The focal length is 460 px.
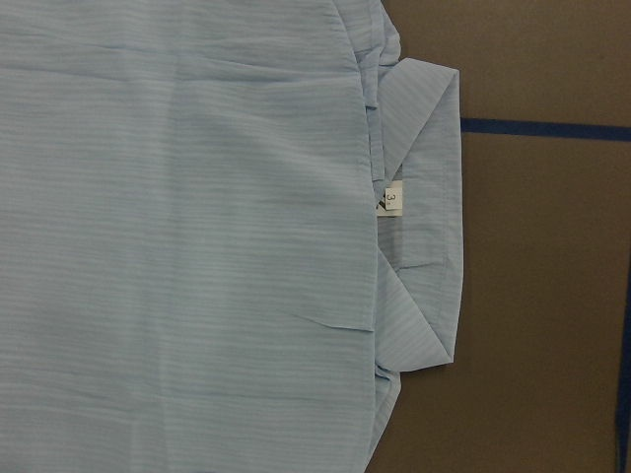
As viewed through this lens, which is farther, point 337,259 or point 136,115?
point 136,115

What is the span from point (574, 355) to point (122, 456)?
32.9cm

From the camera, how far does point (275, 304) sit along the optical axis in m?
0.330

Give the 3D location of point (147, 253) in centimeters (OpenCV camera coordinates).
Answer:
(-12.6, 1.4, 34.1)

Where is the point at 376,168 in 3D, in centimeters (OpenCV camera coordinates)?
(4.2, -4.7, 32.5)

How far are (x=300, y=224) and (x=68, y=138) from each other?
0.644 ft

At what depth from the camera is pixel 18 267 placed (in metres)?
0.356

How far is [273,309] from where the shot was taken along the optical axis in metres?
0.330

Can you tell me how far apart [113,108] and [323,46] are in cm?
16.7

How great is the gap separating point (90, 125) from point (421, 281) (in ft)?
0.909

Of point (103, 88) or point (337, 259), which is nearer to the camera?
point (337, 259)

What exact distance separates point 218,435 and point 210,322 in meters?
0.081

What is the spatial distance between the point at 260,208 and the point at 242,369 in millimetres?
117

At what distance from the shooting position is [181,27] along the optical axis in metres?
0.347

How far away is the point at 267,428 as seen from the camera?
12.82 inches

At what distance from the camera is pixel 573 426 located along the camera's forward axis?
11.99 inches

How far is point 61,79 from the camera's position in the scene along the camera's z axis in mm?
358

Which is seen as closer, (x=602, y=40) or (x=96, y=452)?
(x=602, y=40)

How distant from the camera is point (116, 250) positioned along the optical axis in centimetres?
34.4

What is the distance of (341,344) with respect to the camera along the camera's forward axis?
32.1cm

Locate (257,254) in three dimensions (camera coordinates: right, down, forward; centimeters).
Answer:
(-4.3, 1.4, 33.1)
